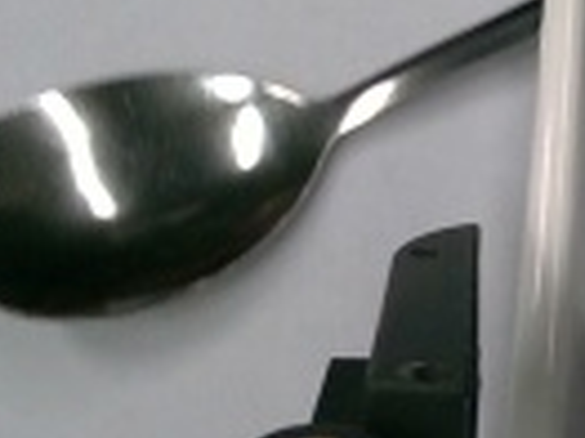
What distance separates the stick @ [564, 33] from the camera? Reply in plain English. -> Roughly 12.4 centimeters from the viewpoint.
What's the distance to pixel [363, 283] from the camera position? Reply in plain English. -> It's 13.0 centimeters away.
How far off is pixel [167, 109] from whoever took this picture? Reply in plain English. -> Its depth is about 14.0 centimeters.
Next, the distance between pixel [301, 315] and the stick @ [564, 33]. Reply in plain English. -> Around 5.1 centimeters, point to point.
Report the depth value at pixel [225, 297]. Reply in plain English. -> Depth: 13.6 centimeters.
